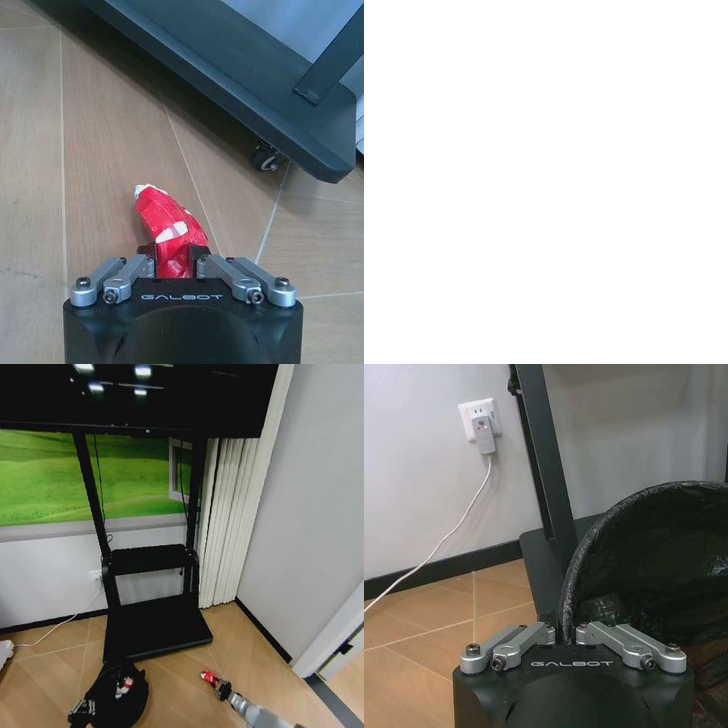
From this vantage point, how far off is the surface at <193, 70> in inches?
13.3 inches.
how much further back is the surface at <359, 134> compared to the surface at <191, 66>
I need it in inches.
10.1 inches.
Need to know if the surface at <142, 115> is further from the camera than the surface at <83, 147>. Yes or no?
Yes.
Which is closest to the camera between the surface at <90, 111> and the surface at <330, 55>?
The surface at <90, 111>.
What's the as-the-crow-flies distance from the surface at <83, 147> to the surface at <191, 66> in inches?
6.0 inches.
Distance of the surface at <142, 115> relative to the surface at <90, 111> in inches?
2.8 inches.
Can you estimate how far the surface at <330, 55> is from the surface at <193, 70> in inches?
7.7 inches.
